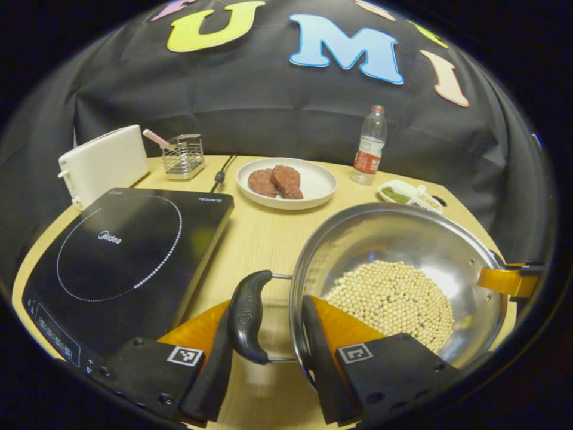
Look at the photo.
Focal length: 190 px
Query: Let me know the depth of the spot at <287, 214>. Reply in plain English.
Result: I'd say 33.2 cm.
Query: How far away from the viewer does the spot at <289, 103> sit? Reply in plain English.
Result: Depth: 44.2 cm.
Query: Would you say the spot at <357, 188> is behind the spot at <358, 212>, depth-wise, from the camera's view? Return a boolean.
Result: True
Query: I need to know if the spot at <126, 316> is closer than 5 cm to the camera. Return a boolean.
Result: False
